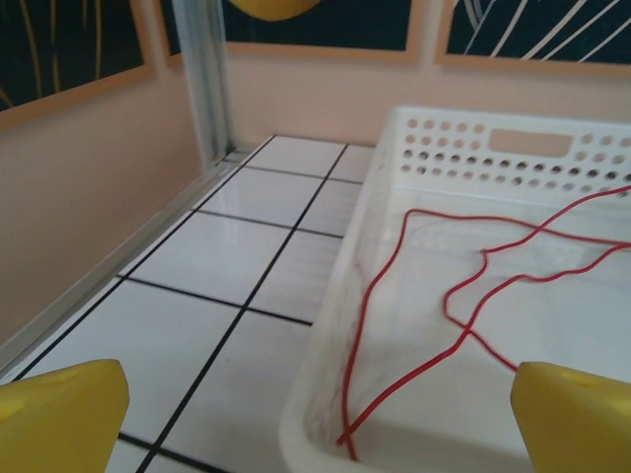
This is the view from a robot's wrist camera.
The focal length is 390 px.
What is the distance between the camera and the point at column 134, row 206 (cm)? 40.2 centimeters
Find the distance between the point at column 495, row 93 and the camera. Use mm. 417 millimeters
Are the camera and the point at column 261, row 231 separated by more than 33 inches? no
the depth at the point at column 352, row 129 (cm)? 48.6 centimeters
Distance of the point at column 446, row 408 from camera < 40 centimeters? yes
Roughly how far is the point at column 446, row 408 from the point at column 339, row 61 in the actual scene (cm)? 38.3 centimeters
